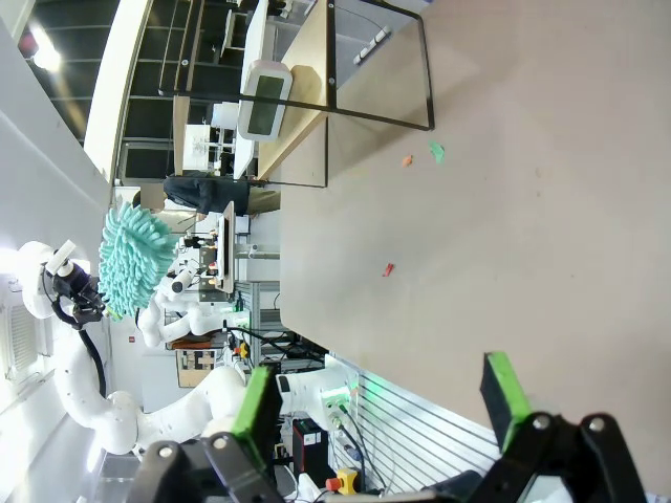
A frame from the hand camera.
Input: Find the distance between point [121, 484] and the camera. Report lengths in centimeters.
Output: 353.9 centimeters
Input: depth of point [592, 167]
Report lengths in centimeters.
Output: 27.6 centimeters
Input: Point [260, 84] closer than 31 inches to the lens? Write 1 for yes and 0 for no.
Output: 1
